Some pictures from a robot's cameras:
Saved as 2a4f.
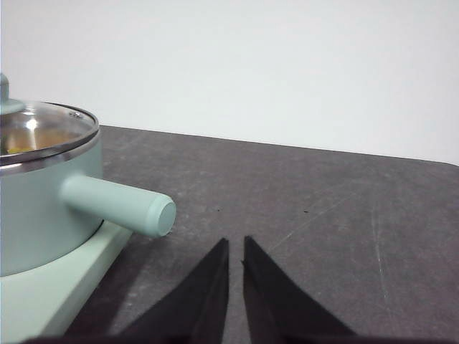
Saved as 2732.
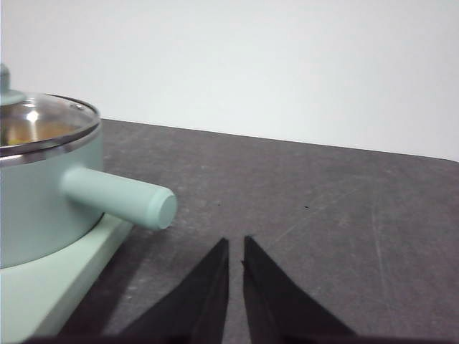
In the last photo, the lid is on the left.
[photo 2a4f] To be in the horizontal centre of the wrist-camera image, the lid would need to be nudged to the right.
